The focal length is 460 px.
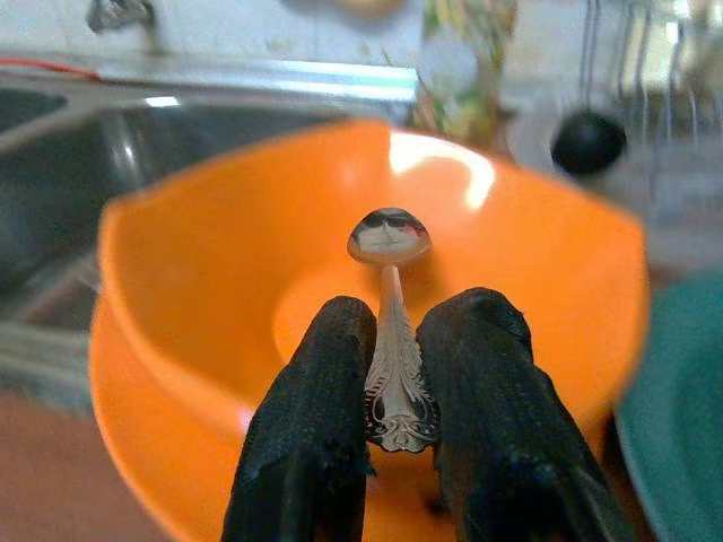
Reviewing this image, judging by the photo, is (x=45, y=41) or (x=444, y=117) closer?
(x=444, y=117)

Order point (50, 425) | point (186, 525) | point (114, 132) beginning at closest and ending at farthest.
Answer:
1. point (186, 525)
2. point (50, 425)
3. point (114, 132)

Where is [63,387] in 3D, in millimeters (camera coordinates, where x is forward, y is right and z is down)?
(195, -127, 51)

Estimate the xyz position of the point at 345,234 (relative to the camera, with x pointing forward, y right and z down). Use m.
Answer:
(0.243, -0.008, -0.018)

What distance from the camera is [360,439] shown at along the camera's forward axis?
0.065 meters

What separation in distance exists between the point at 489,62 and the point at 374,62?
19.2cm

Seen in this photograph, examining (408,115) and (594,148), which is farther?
(408,115)

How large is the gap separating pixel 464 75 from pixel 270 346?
31.5cm

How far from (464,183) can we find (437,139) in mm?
30

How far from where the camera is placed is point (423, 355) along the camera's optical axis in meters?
0.089

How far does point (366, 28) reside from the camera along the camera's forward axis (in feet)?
1.741

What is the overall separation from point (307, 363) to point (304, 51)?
56.9 centimetres

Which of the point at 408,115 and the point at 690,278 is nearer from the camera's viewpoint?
the point at 690,278

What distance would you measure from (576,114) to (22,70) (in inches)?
28.23

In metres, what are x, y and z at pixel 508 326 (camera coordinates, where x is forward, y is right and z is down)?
(0.082, 0.027, 0.011)

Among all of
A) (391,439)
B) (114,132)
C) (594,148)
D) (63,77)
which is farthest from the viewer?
(63,77)

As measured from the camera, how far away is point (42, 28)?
2.111ft

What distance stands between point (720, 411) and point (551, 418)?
15.3 cm

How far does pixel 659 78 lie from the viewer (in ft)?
1.211

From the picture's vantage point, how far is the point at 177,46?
1.984ft

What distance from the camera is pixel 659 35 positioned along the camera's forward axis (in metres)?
0.366

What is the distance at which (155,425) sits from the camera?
6.30 inches

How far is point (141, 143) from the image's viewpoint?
1.805 feet
